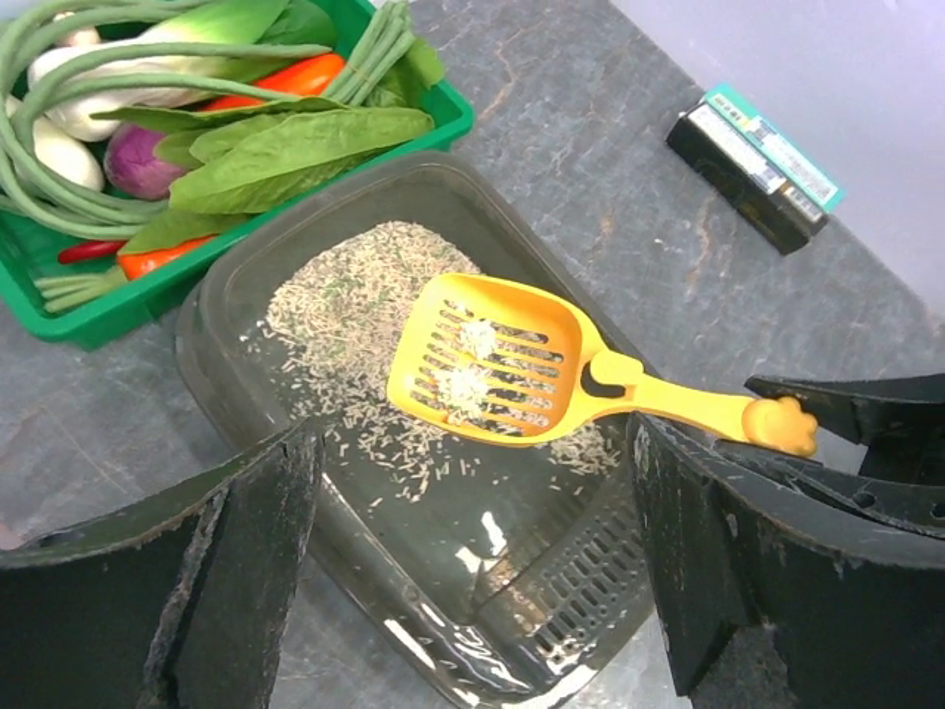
gripper tip distance to the green crate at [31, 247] - 41.6 centimetres
the litter box at [513, 627] horizontal offset from tool tip - right: 2.1 centimetres
the slotted orange plastic scoop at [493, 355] distance from lens - 35.5 centimetres
remaining fingertip advance to the litter box at [513, 627] - 1.5 centimetres
lateral correction for the slotted orange plastic scoop - right: 1.1 centimetres
